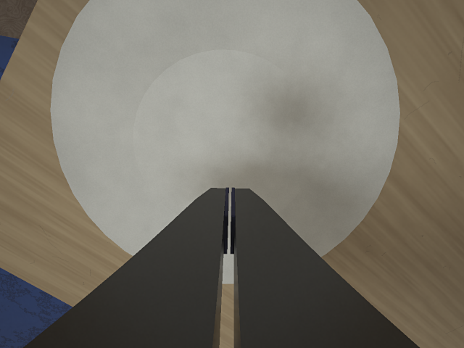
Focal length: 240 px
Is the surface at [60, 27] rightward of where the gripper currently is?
No
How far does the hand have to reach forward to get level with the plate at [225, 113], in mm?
~88 mm
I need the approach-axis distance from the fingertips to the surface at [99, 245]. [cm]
~9.3 cm
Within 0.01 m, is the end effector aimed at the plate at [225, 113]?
No
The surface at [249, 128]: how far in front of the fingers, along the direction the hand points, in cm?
~8.8 cm
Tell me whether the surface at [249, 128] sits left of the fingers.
No
